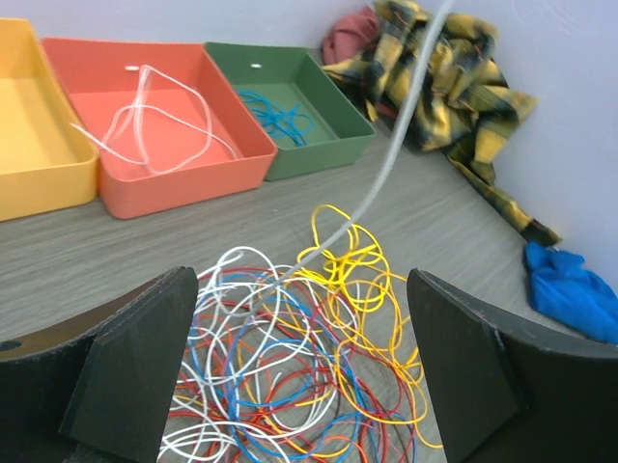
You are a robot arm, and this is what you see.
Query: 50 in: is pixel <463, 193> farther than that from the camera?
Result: no
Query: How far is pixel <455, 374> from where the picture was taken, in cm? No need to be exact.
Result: 10
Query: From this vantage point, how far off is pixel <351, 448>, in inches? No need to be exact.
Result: 13
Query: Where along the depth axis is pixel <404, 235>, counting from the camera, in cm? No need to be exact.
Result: 53
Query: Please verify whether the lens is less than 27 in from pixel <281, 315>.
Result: yes
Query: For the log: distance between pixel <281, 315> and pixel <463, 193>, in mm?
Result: 447
